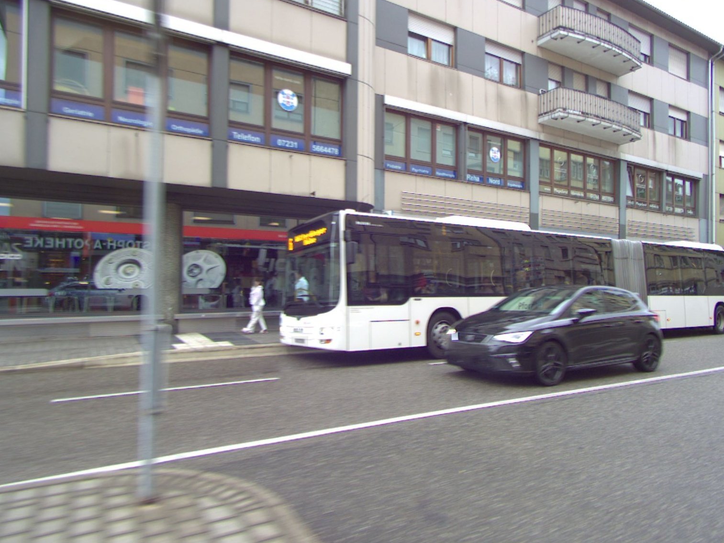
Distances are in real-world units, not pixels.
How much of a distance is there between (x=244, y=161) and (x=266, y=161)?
578 millimetres

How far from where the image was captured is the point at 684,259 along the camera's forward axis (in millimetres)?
18924

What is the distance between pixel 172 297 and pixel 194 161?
129 inches

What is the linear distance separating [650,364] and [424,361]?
13.0 ft

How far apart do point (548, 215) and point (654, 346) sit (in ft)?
38.3

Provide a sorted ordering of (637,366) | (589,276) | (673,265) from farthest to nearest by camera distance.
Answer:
(673,265)
(589,276)
(637,366)

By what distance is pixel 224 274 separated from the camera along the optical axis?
1265cm

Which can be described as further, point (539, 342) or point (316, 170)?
point (316, 170)

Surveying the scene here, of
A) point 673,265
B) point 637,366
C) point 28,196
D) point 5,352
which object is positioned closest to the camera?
point 637,366

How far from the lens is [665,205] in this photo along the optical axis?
27.6 metres

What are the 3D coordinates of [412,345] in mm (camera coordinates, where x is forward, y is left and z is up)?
(9155, -966, -1382)

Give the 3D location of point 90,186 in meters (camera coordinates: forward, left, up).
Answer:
(10.53, 6.13, 1.85)

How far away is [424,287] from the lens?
32.5 feet

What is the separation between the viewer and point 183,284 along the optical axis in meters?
12.0

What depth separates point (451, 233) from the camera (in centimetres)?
1007

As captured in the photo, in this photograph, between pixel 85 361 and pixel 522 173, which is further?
pixel 522 173

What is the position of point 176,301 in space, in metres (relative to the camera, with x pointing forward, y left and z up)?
(11.79, 4.66, -0.71)

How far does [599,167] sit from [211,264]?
18.8 m

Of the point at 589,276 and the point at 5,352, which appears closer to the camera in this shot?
the point at 5,352

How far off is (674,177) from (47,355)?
30350mm

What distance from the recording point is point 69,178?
9809 millimetres

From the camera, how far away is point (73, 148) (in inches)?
378

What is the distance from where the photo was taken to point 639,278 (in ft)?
44.6
